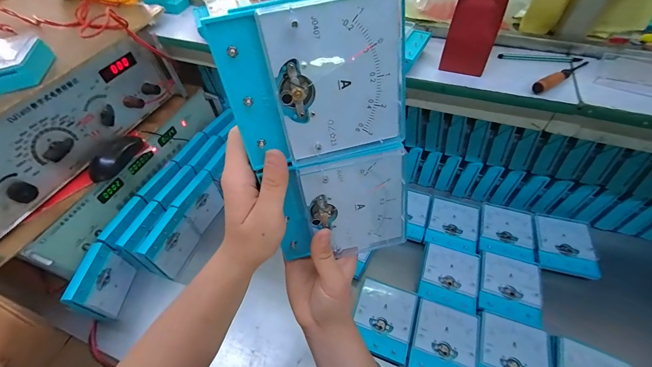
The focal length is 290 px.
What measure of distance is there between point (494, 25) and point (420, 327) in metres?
0.462

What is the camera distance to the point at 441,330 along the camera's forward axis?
1.572 ft

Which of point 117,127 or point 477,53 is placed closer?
point 477,53

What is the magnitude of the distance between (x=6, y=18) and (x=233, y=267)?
84.0 cm

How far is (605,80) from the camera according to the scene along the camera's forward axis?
1.385ft

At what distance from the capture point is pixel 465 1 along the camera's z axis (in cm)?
39.4

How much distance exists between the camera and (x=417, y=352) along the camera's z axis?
463 millimetres

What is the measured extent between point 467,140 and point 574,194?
0.791ft

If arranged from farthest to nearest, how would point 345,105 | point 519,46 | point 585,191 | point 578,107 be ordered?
1. point 585,191
2. point 519,46
3. point 578,107
4. point 345,105

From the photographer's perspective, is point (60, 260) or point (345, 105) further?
point (60, 260)

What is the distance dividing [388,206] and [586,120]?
1.228ft

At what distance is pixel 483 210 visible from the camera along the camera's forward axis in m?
0.610

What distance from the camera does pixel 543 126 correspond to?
0.446 m

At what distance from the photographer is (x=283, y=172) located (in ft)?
0.671

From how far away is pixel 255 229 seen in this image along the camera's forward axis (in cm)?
20.8

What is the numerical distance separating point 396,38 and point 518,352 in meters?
0.506

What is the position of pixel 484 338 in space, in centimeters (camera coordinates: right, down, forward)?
(25.1, 24.4, 46.2)

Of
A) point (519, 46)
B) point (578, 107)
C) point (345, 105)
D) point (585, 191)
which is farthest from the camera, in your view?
point (585, 191)

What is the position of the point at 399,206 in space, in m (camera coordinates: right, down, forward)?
(0.062, 0.020, 0.248)

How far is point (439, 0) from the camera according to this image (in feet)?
1.666

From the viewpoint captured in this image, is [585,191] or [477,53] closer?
[477,53]

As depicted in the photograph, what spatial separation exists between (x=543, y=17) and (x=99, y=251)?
2.856 feet

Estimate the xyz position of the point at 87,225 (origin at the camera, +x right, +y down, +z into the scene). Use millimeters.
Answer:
(-445, 78, 552)
